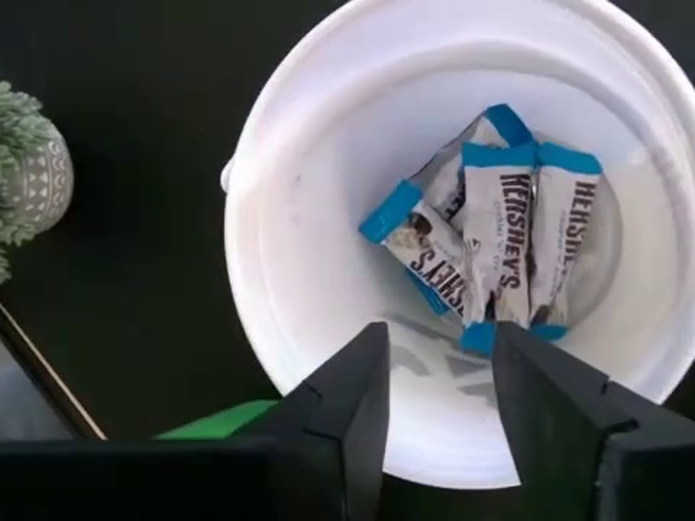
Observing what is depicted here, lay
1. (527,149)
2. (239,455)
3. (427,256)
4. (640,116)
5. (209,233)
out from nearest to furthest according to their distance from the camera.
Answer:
(239,455), (640,116), (527,149), (427,256), (209,233)

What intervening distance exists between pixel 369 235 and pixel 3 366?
0.377 meters

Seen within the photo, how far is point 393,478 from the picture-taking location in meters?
0.270

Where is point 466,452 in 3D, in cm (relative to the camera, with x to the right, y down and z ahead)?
(3.6, 5.8, 13.8)

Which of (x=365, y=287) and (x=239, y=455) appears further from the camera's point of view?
(x=365, y=287)

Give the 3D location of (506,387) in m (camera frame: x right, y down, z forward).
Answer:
(0.032, 0.025, 0.091)

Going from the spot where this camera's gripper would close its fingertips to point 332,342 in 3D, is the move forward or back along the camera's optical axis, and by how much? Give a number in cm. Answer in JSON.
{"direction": "forward", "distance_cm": 7.5}

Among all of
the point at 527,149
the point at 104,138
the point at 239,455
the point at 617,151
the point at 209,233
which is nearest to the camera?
the point at 239,455

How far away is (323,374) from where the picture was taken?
0.077 meters

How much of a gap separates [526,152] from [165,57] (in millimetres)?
243

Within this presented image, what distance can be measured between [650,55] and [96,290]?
0.374 metres

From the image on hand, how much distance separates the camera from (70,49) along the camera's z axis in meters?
0.348

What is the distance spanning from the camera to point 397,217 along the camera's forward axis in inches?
8.31

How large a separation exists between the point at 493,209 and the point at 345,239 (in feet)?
0.218

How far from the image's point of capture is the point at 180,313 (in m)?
0.335

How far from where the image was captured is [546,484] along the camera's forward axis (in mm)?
72

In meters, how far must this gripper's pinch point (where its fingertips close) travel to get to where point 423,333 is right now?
0.109

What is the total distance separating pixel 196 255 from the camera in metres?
0.323

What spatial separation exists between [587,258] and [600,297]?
18 millimetres

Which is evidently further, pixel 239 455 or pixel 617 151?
pixel 617 151

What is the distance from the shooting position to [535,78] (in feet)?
0.541

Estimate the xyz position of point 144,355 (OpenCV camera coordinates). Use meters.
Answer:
(-0.145, 0.068, 0.354)

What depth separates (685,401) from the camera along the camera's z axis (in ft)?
0.652

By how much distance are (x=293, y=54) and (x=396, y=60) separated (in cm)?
3.5

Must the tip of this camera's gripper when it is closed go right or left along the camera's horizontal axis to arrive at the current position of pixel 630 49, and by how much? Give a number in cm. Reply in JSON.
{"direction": "right", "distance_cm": 4.9}

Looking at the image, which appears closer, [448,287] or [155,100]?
[448,287]

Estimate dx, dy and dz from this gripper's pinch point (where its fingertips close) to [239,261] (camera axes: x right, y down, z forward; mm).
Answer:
(-61, -18, 61)
